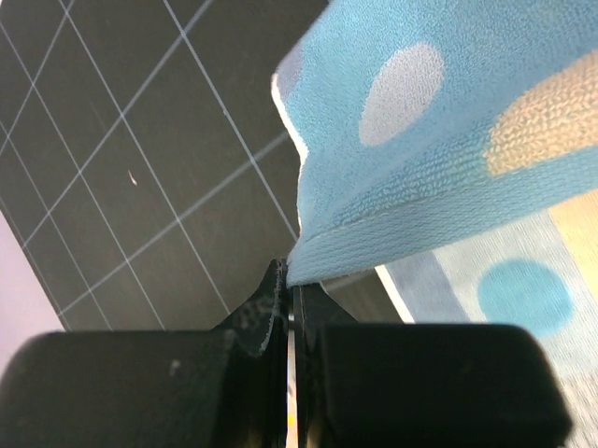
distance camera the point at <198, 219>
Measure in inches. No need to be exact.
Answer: 12 in
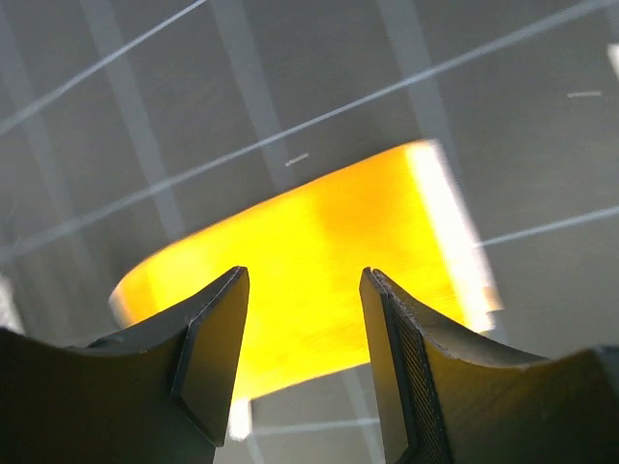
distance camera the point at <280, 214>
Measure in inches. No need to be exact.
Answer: 10 in
